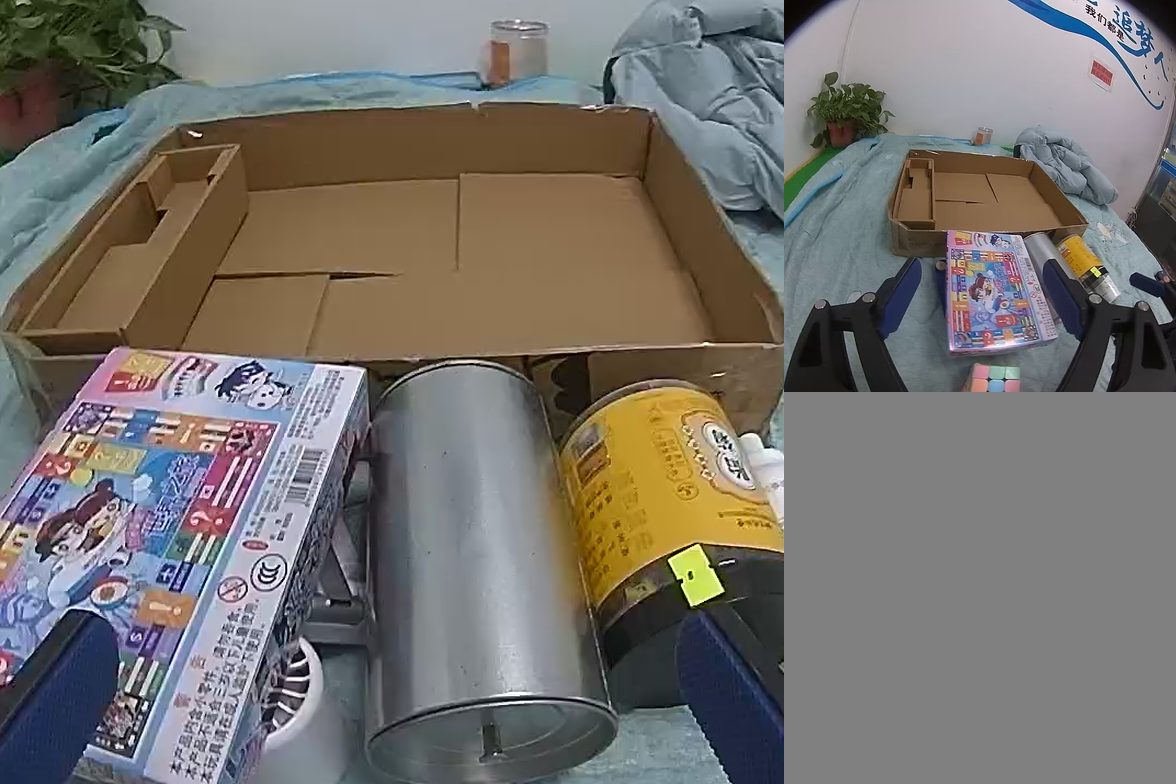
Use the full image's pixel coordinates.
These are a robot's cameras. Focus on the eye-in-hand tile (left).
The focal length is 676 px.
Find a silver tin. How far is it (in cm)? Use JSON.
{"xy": [468, 564], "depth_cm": 21.8}
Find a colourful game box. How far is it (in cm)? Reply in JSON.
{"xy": [164, 530], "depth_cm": 21.9}
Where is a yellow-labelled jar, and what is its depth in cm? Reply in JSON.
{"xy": [667, 518], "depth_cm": 21.9}
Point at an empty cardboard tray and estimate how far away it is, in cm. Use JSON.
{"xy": [722, 244], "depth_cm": 37.5}
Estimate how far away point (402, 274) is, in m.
0.473
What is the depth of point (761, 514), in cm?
21.8
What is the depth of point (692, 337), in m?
0.395
